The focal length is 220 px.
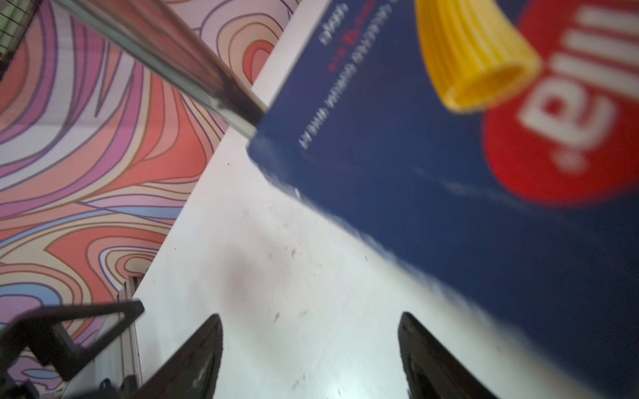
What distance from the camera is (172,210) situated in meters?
0.510

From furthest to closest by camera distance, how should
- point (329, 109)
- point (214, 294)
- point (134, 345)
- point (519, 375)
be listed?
point (134, 345) > point (214, 294) > point (519, 375) > point (329, 109)

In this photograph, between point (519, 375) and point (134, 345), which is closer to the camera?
point (519, 375)

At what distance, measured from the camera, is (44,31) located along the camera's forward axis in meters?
0.317

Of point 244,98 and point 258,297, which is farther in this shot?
point 258,297

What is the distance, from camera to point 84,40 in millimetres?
343

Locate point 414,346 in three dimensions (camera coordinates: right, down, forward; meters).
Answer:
(0.039, 0.050, 0.080)

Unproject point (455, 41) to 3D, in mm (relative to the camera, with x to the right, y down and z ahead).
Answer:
(42, -42, 63)

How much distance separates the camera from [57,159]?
1.223 feet

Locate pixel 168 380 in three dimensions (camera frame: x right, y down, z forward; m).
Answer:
(-0.038, 0.048, 0.062)

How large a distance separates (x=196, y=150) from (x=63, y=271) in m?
0.329

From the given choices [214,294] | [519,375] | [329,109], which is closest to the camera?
[329,109]

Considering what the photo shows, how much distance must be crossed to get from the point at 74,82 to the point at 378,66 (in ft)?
1.626

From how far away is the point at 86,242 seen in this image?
436 millimetres

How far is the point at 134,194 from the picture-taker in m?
0.457

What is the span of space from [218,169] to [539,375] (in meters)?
0.441

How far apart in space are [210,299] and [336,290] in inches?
7.67

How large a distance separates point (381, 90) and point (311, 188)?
39 millimetres

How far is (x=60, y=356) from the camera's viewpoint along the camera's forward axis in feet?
0.635

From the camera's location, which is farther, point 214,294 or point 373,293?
point 214,294

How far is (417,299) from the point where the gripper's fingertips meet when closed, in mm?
109

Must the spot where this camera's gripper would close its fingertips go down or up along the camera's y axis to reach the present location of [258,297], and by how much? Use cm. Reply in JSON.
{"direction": "down", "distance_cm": 5.4}

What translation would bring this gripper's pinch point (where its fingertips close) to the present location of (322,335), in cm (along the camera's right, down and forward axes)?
(1.5, 6.2, 10.2)

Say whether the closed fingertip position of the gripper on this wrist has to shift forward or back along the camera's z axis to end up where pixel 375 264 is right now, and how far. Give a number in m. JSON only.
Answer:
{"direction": "forward", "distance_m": 0.095}

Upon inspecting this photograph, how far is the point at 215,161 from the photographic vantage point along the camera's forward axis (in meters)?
0.438

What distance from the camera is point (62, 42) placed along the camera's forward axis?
33.0 centimetres

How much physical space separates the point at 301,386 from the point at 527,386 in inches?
6.06
